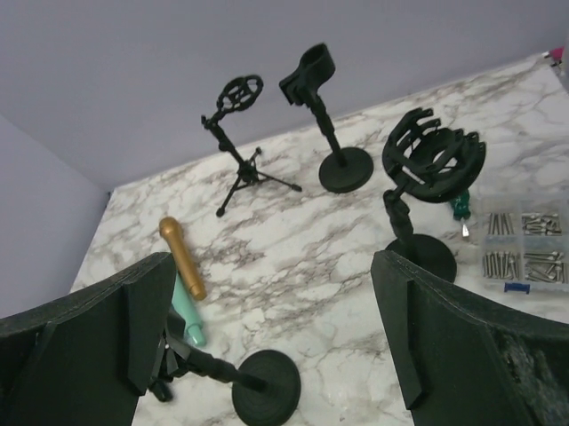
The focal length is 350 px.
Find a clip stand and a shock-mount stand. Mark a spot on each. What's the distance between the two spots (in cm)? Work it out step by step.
Clip stand: pixel (347, 169), depth ≈ 67.5 cm
Shock-mount stand: pixel (441, 159), depth ≈ 33.6 cm
Difference in the image plane ≈ 4.8 cm
Depth difference = 67.5 - 33.6 = 33.9 cm
Straight-line distance = √(difference in the image plane² + depth difference²) = √(4.8² + 33.9²) = 34.2 cm
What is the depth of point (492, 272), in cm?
47.6
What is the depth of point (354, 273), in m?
0.56
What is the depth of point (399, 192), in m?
0.39
